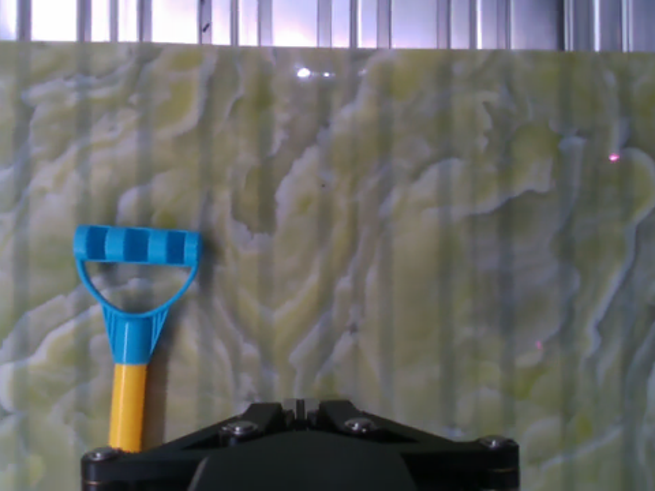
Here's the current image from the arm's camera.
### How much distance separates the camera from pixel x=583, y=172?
About 414 mm.

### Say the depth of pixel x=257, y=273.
Its depth is about 404 mm.

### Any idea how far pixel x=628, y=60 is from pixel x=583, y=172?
Roughly 81 mm in a straight line.

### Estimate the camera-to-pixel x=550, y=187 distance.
I'd estimate 413 mm.

